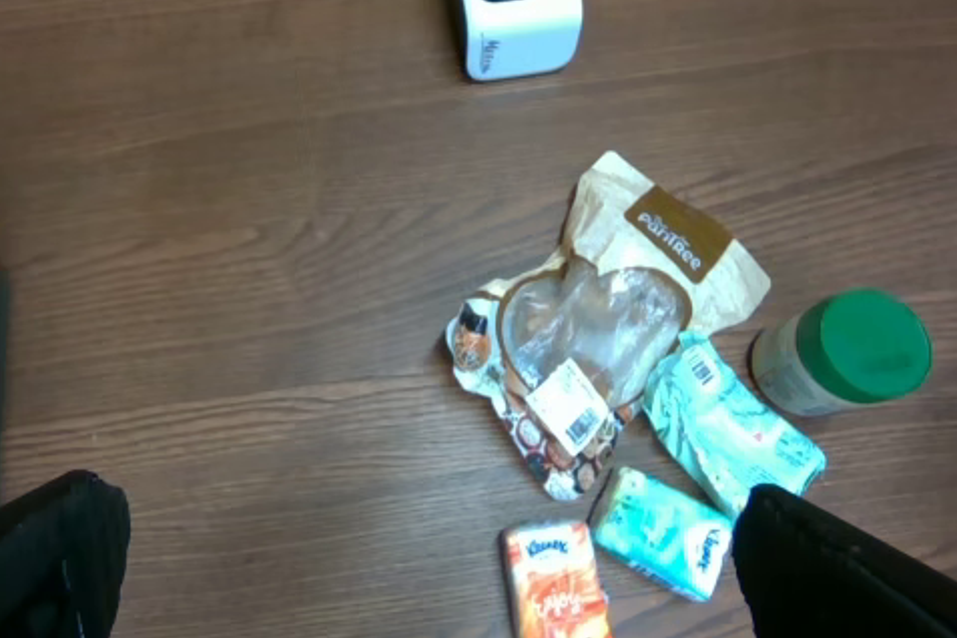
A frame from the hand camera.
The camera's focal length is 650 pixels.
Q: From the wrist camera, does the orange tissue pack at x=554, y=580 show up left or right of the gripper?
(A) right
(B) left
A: A
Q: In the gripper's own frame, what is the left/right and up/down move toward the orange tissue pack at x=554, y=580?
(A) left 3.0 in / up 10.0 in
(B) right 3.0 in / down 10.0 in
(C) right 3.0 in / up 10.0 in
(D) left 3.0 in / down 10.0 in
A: B
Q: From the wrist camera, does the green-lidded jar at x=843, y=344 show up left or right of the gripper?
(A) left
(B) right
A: B
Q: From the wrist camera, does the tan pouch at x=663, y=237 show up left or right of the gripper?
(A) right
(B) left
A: A
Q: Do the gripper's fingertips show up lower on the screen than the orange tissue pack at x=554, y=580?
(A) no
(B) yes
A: A
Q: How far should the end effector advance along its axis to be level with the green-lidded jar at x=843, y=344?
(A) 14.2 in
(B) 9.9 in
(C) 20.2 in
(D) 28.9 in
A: B
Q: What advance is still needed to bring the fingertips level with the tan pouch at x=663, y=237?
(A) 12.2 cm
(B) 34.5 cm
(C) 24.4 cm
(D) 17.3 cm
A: B
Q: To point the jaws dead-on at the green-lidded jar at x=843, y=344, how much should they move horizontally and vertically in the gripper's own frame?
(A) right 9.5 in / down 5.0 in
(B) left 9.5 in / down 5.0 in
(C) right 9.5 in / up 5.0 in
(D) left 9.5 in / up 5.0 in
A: A
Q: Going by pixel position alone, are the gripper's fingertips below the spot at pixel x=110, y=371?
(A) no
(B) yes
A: B
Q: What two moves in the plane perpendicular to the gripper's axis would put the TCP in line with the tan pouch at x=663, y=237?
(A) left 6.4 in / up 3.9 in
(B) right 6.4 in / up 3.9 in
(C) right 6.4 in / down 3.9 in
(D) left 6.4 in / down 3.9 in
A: C
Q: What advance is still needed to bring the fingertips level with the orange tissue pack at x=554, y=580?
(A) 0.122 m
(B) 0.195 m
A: B
